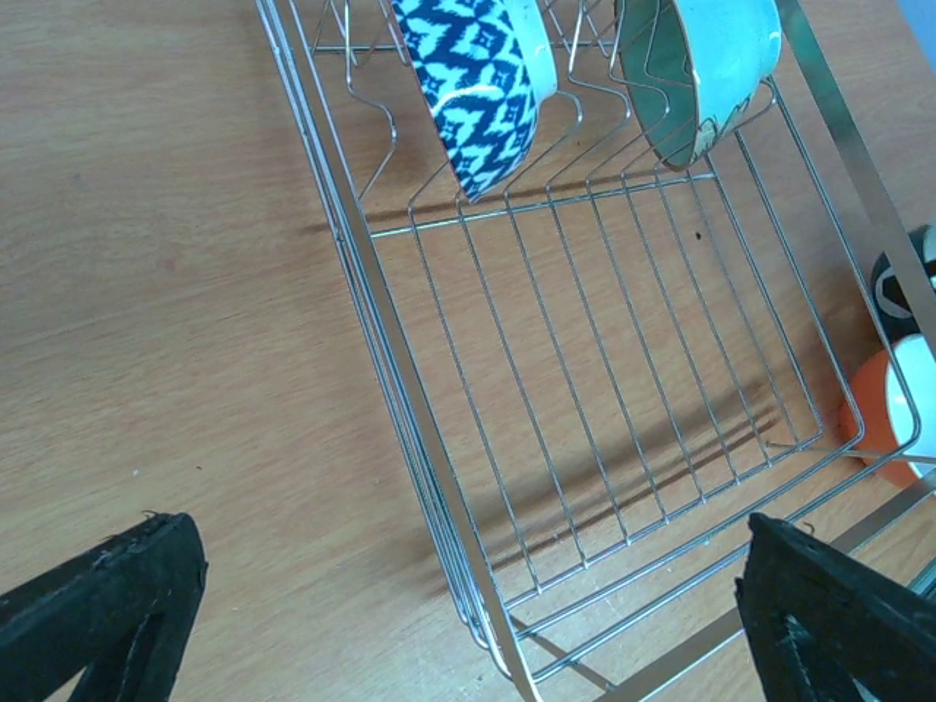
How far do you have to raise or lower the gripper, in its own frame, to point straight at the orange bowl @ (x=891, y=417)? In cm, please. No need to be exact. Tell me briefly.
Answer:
Move the gripper 13 centimetres down.
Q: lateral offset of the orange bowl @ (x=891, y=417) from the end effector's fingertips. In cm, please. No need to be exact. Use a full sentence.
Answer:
The lateral offset of the orange bowl @ (x=891, y=417) from the gripper fingertips is 28 centimetres right.
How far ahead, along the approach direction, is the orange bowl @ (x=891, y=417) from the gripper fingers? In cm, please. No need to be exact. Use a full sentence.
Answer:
Only counting the approach direction, the orange bowl @ (x=891, y=417) is forward of the fingertip plane by 25 centimetres.
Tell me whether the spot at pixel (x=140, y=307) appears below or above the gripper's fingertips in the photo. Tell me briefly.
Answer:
In the photo, the spot at pixel (x=140, y=307) is above the gripper's fingertips.
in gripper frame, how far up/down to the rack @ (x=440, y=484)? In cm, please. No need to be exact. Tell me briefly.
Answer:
It's 5 centimetres down in the gripper's frame.
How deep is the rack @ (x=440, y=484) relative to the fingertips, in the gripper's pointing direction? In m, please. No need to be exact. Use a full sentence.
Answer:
Along where the gripper points, the separation between its tips and the rack @ (x=440, y=484) is 0.08 metres.
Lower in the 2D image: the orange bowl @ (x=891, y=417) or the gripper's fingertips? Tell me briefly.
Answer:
The gripper's fingertips are lower in the 2D image.
